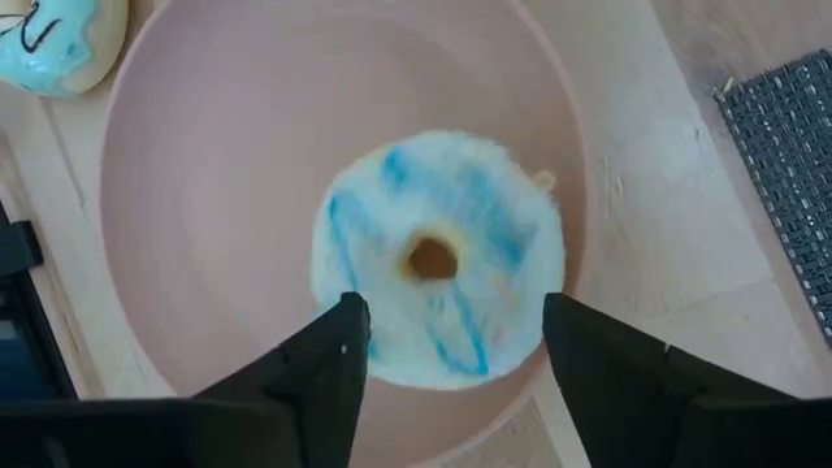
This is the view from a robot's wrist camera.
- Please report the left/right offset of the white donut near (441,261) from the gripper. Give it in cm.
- left 0.5 cm
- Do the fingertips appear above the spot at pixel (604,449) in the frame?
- yes
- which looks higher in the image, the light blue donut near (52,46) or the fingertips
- the light blue donut near (52,46)
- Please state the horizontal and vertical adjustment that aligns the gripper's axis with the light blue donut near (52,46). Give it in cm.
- left 15.2 cm, then up 6.9 cm
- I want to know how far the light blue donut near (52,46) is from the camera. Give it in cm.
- 16.2 cm
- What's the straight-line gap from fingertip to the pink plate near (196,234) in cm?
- 12.0 cm
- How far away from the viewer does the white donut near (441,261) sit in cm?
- 10.9 cm
